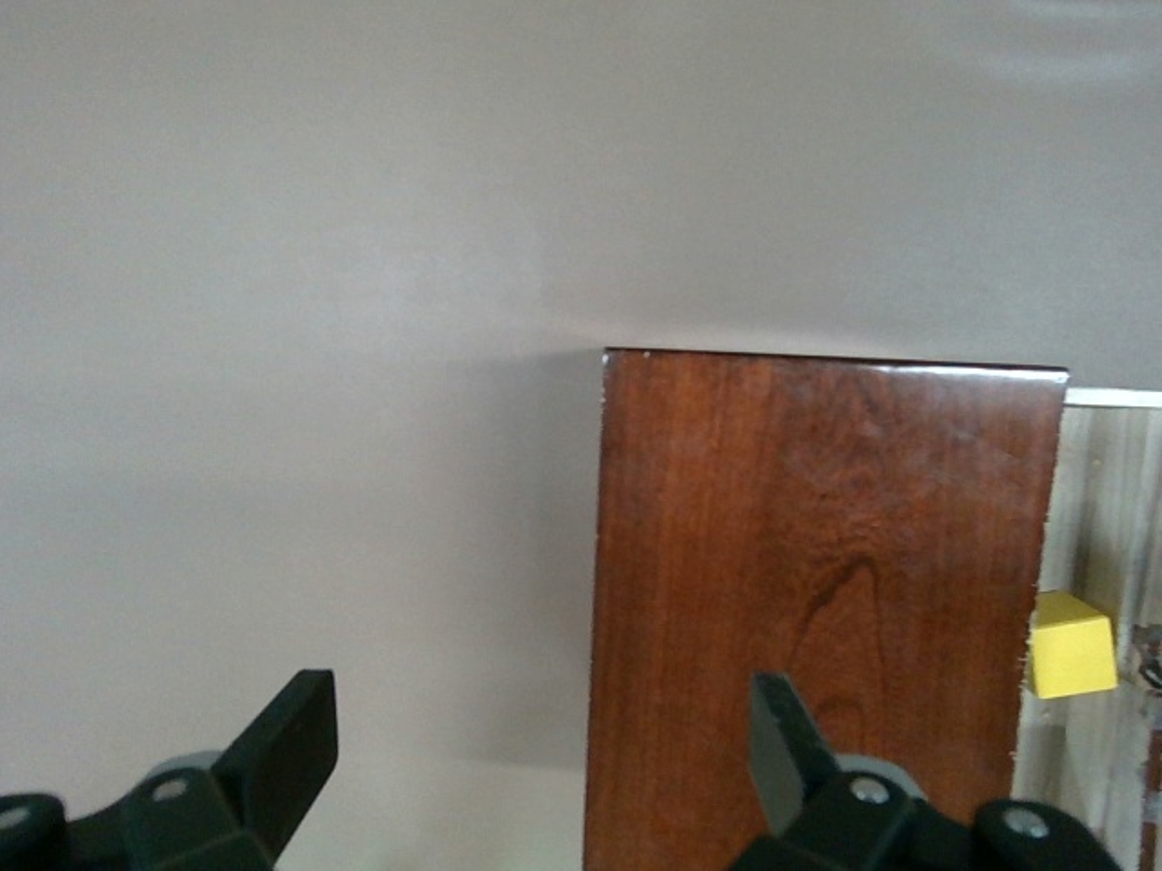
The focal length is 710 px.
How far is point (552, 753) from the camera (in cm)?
67.6
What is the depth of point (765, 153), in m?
0.582
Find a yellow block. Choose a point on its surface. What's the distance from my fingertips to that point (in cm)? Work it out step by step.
Where the fingertips would meet: at (542, 709), depth ≈ 16.4 cm
Yellow block: at (1072, 630), depth ≈ 44.1 cm
Ahead = object depth − fingertip depth = 44.1 − 16.4 = 27.7 cm
Right of the fingertips ≈ 31.7 cm
Down from the fingertips ≈ 5.6 cm
Distance = √(ahead² + right² + down²) = √(27.7² + 31.7² + 5.6²) = 42.5 cm
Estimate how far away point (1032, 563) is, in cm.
39.8
